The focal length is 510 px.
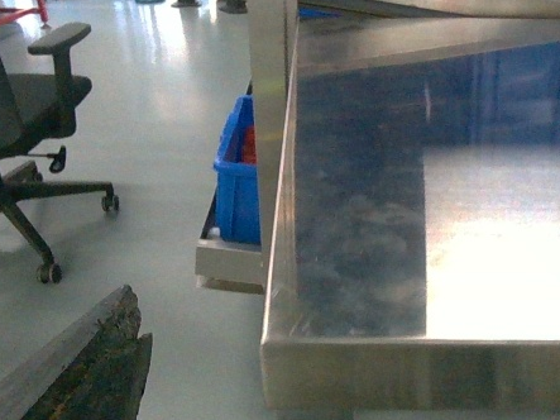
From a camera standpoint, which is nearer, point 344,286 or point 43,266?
point 344,286

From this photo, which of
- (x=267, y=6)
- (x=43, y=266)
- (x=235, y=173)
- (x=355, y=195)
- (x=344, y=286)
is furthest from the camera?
(x=43, y=266)

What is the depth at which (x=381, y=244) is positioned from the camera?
0.247m

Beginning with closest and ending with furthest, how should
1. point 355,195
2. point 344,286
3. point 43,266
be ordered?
point 344,286 → point 355,195 → point 43,266

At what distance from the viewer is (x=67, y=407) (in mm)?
75

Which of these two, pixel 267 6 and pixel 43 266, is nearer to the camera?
pixel 267 6

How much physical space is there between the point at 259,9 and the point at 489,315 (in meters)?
0.549

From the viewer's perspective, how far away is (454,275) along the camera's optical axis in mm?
229

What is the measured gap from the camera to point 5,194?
5.128 ft

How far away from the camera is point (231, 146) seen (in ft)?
3.301

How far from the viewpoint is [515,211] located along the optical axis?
0.271 metres

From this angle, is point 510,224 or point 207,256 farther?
point 207,256

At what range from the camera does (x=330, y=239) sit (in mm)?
251

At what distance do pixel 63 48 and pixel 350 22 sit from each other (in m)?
1.011

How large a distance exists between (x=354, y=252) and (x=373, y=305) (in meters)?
0.034

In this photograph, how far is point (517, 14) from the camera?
661 millimetres

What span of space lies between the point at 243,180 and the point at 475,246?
695 millimetres

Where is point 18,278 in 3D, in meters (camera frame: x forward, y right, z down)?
(1.483, -0.732, 0.192)

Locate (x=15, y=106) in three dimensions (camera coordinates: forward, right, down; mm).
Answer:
(1298, -655, -258)

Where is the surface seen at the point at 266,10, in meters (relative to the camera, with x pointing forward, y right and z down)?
(0.653, -0.018, -0.259)

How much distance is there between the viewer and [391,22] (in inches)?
24.32

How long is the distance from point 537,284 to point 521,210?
0.060 meters

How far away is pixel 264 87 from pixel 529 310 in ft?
1.817
